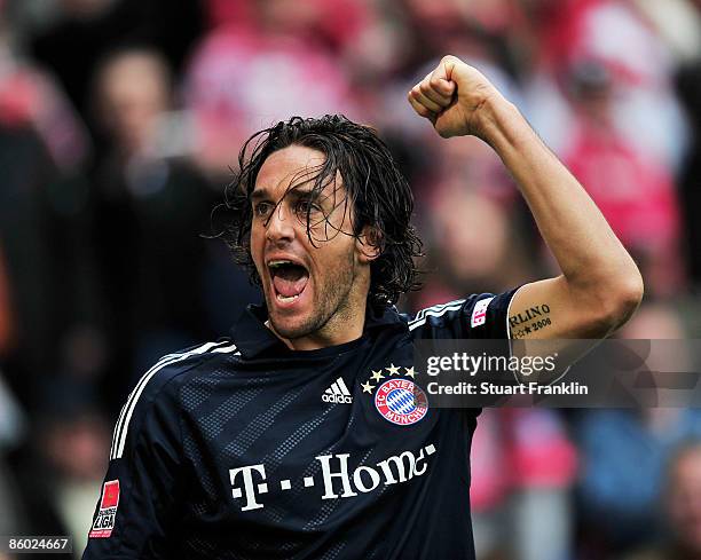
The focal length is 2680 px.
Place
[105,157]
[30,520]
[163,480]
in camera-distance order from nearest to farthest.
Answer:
[163,480] < [30,520] < [105,157]

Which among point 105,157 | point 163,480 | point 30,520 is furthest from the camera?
point 105,157

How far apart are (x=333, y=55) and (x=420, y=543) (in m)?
9.62

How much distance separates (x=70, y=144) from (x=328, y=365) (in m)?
8.66

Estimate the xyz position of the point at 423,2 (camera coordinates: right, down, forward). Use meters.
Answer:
(0.45, -1.70, 16.37)

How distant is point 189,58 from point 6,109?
1486 mm

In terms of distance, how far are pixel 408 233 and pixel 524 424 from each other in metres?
5.92

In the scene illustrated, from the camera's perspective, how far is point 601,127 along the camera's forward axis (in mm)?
16312

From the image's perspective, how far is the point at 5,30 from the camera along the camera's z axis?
16047mm

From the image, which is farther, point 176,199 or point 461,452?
point 176,199

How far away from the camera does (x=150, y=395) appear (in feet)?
23.5

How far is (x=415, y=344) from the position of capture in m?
7.70

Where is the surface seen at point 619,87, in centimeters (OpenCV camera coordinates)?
(165, -118, 1647)

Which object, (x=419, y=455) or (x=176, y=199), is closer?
(x=419, y=455)

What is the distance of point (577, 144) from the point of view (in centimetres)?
1619

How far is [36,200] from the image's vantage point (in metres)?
15.3

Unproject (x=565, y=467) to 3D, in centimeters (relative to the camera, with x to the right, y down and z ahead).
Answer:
(114, 100, 1421)

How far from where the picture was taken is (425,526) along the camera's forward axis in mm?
7117

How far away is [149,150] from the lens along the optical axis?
1566 cm

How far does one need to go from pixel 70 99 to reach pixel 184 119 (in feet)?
2.68

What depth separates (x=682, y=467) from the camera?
44.5 feet

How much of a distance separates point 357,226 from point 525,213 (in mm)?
8070

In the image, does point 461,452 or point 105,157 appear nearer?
point 461,452
